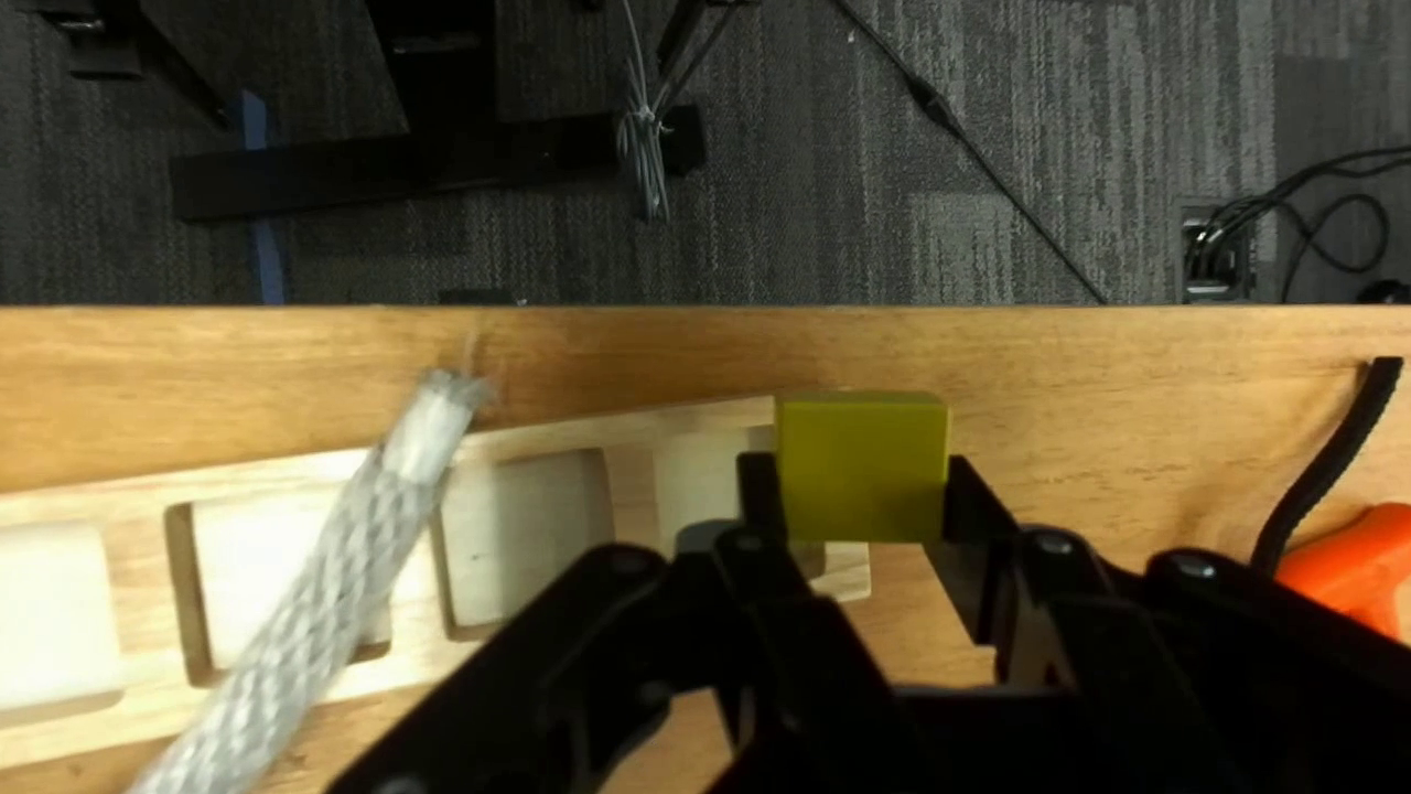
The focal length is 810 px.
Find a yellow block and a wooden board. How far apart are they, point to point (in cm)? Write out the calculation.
Yellow block: at (864, 439), depth ≈ 15.1 cm
Wooden board: at (560, 486), depth ≈ 19.0 cm
Difference in the image plane ≈ 6.5 cm
Depth difference = 19.0 - 15.1 = 3.9 cm
Distance = √(difference in the image plane² + depth difference²) = √(6.5² + 3.9²) = 7.6 cm
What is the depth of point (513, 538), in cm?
18.8
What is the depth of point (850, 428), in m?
0.150
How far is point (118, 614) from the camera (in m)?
0.164
